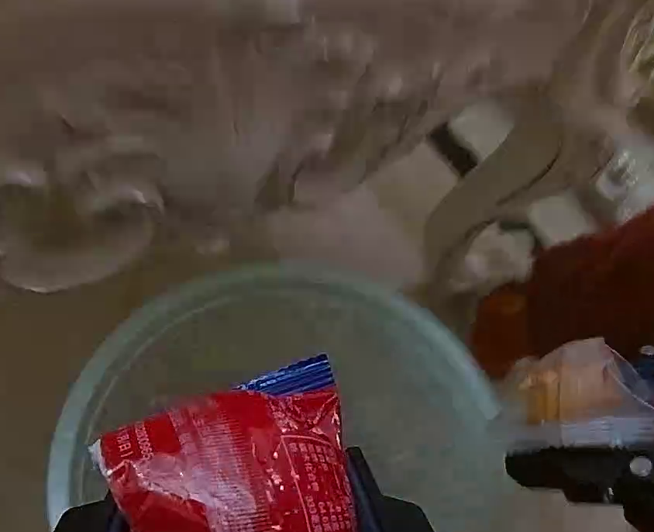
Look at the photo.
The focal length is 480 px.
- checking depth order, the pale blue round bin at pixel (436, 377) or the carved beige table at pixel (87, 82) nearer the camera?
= carved beige table
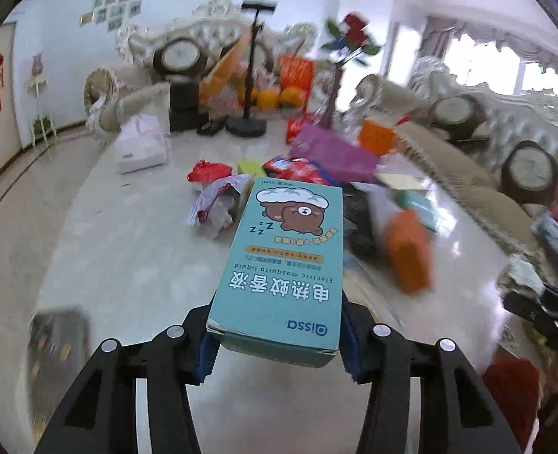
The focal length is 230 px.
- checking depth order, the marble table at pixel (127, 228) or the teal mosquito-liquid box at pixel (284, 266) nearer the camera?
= teal mosquito-liquid box
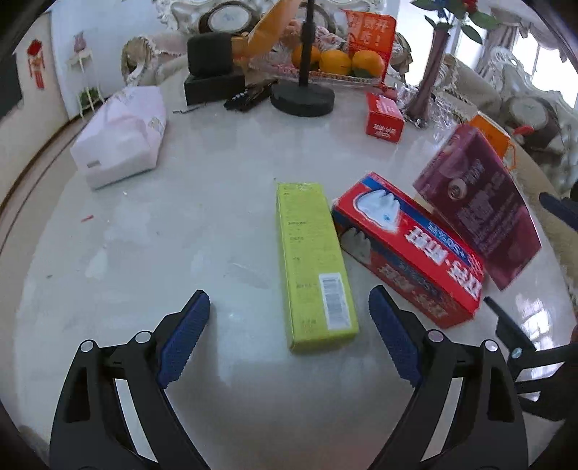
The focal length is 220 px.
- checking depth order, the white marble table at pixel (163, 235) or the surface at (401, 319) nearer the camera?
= surface at (401, 319)
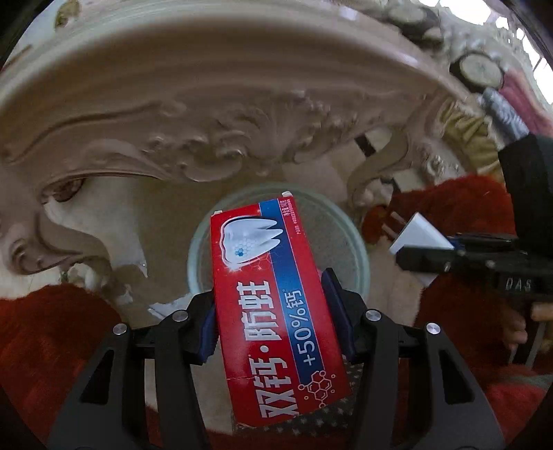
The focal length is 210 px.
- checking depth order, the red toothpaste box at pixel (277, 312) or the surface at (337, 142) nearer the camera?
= red toothpaste box at pixel (277, 312)
